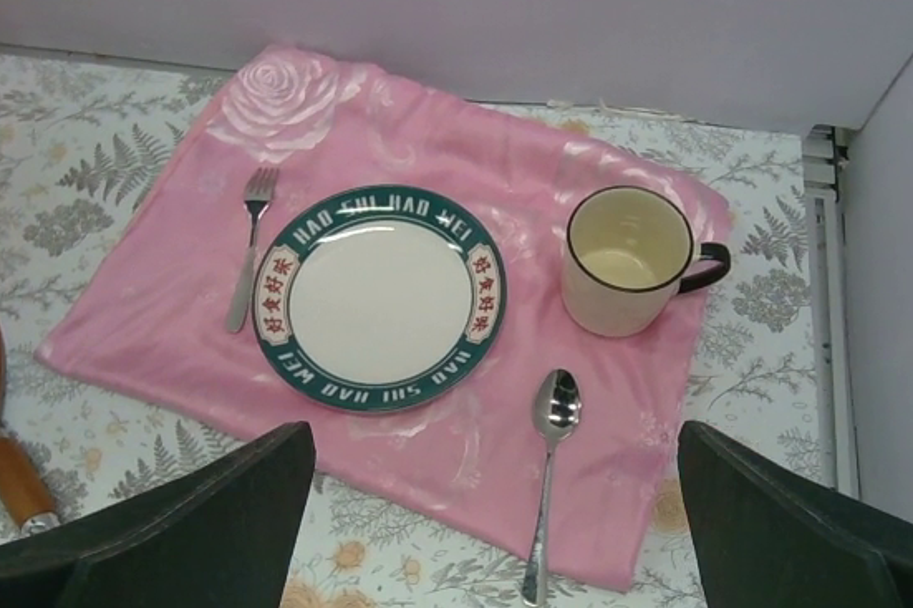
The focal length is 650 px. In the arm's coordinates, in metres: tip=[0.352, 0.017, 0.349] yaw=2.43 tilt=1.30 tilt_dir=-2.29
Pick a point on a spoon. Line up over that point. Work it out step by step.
Spoon: pixel (549, 438)
Going straight down, the gripper lands at: (497, 580)
Offset right in the picture ~ 0.039 m
Offset up in the picture ~ 0.099 m
Picture right, in the arm's axes = (cos(yaw), sin(yaw)) = (cos(2.43), sin(2.43)) = (-0.757, 0.653)
Picture up, in the arm's axes = (-sin(yaw), cos(yaw)) = (-0.653, -0.757)
Move = offset right * picture right + offset up * picture up = 0.039 * (-0.757, 0.653) + 0.099 * (-0.653, -0.757) = (-0.094, -0.049) m
Goal = tip + move = (0.352, 0.017) + (-0.094, -0.049) = (0.258, -0.032) m
Distance to move = sqrt((-0.094)**2 + (-0.049)**2) = 0.106 m
Lined up before the move (within 0.02 m)? 0.106 >= 0.02, so no
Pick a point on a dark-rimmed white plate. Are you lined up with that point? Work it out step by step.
Dark-rimmed white plate: pixel (380, 297)
Going straight down, the gripper lands at: (497, 580)
Offset right in the picture ~ -0.095 m
Offset up in the picture ~ 0.215 m
Picture right, in the arm's axes = (cos(yaw), sin(yaw)) = (cos(2.43), sin(2.43)) = (-0.757, 0.653)
Picture up, in the arm's axes = (-sin(yaw), cos(yaw)) = (-0.653, -0.757)
Move = offset right * picture right + offset up * picture up = -0.095 * (-0.757, 0.653) + 0.215 * (-0.653, -0.757) = (-0.068, -0.225) m
Goal = tip + move = (0.352, 0.017) + (-0.068, -0.225) = (0.284, -0.208) m
Distance to move = sqrt((-0.068)**2 + (-0.225)**2) = 0.235 m
Lined up (within 0.02 m)? 0.235 >= 0.02, so no
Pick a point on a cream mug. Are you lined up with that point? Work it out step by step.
Cream mug: pixel (623, 264)
Going straight down, the gripper lands at: (497, 580)
Offset right in the picture ~ 0.101 m
Offset up in the picture ~ 0.238 m
Picture right, in the arm's axes = (cos(yaw), sin(yaw)) = (cos(2.43), sin(2.43)) = (-0.757, 0.653)
Picture up, in the arm's axes = (-sin(yaw), cos(yaw)) = (-0.653, -0.757)
Move = offset right * picture right + offset up * picture up = 0.101 * (-0.757, 0.653) + 0.238 * (-0.653, -0.757) = (-0.232, -0.114) m
Goal = tip + move = (0.352, 0.017) + (-0.232, -0.114) = (0.120, -0.097) m
Distance to move = sqrt((-0.232)**2 + (-0.114)**2) = 0.258 m
Lined up (within 0.02 m)? 0.258 >= 0.02, so no
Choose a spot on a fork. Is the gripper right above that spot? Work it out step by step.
Fork: pixel (244, 292)
Going straight down, the gripper lands at: (497, 580)
Offset right in the picture ~ -0.207 m
Offset up in the picture ~ 0.222 m
Picture right, in the arm's axes = (cos(yaw), sin(yaw)) = (cos(2.43), sin(2.43)) = (-0.757, 0.653)
Picture up, in the arm's axes = (-sin(yaw), cos(yaw)) = (-0.653, -0.757)
Move = offset right * picture right + offset up * picture up = -0.207 * (-0.757, 0.653) + 0.222 * (-0.653, -0.757) = (0.012, -0.303) m
Goal = tip + move = (0.352, 0.017) + (0.012, -0.303) = (0.364, -0.286) m
Distance to move = sqrt(0.012**2 + (-0.303)**2) = 0.303 m
Lined up (within 0.02 m)? 0.303 >= 0.02, so no
